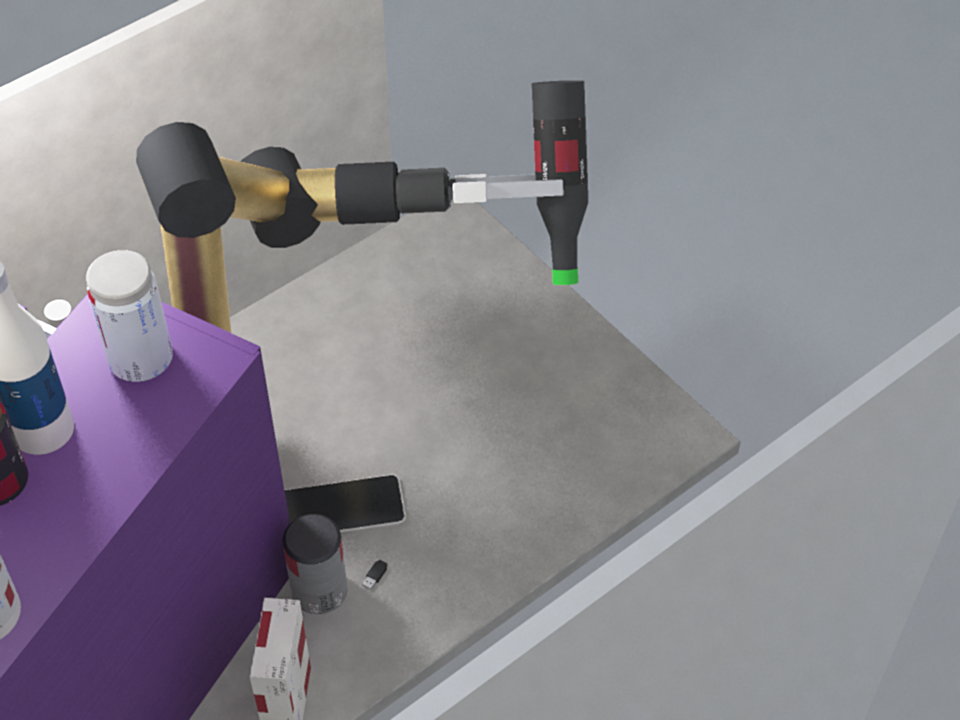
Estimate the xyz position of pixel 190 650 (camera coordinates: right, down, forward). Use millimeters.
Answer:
(-312, 313, 1779)

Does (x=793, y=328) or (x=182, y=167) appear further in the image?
(x=793, y=328)

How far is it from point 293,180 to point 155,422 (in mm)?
400

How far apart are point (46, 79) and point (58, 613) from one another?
2.524ft

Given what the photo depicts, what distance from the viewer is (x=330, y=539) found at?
1856mm

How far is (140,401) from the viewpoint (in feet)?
5.261

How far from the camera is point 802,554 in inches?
60.90

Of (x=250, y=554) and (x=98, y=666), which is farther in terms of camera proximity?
(x=250, y=554)

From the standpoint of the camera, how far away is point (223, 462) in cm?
166.5

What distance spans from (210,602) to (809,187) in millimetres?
1915

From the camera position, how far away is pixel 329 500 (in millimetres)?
2023

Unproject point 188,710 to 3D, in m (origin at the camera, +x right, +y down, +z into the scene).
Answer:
(-0.325, 0.391, 1.841)

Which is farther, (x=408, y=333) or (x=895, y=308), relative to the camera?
(x=895, y=308)

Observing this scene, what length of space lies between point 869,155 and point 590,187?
581 mm

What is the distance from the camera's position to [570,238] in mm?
1896

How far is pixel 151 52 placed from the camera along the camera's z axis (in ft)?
6.762

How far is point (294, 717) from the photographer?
179.0cm

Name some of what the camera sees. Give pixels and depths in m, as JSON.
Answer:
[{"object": "phone", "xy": [352, 503], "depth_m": 2.020}, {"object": "box", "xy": [280, 662], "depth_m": 1.723}]
